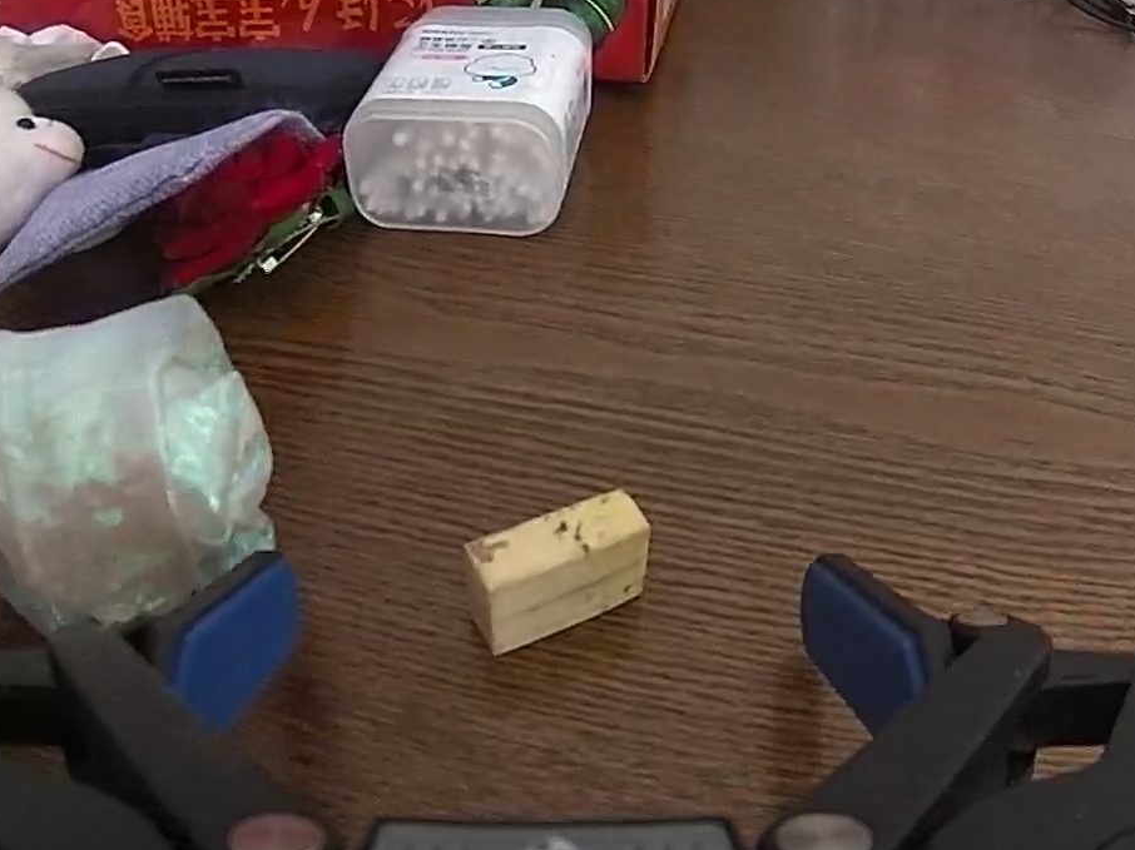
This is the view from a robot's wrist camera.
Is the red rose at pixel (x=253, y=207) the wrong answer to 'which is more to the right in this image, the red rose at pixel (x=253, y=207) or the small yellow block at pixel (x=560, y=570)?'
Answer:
Yes
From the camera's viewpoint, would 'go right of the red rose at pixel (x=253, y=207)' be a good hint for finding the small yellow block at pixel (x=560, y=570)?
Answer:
Yes
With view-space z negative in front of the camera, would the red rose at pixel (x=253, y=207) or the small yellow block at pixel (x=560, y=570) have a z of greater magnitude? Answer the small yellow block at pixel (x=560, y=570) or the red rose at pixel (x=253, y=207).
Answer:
The red rose
